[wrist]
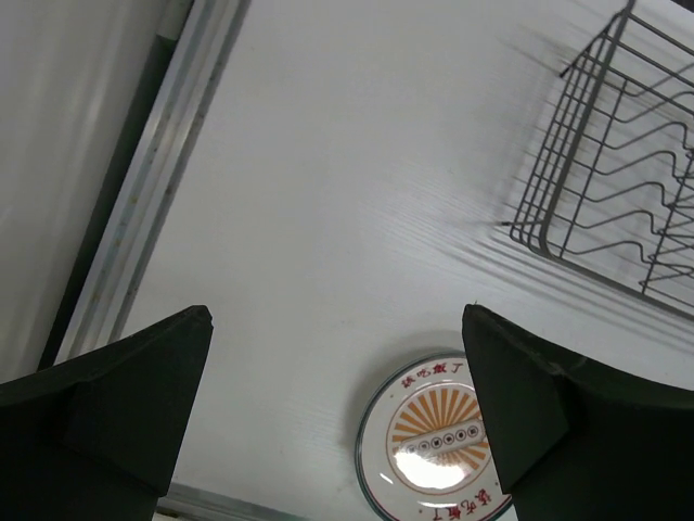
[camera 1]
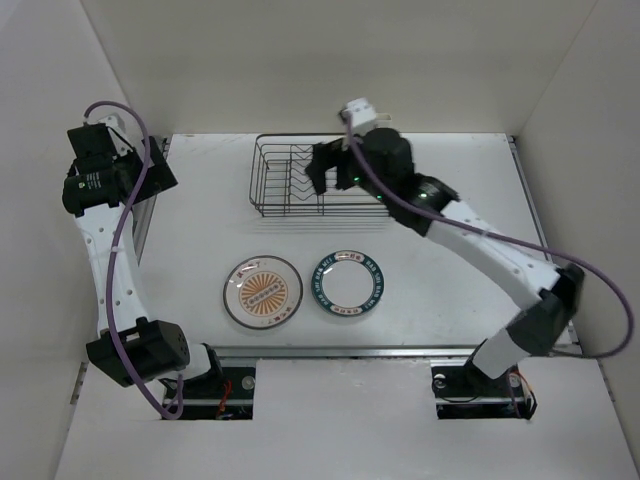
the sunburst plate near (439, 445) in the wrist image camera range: 462 mm.
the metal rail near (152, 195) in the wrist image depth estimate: 409 mm.
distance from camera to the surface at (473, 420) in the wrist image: 466 mm.
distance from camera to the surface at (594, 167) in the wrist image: 468 mm.
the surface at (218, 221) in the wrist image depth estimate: 415 mm.
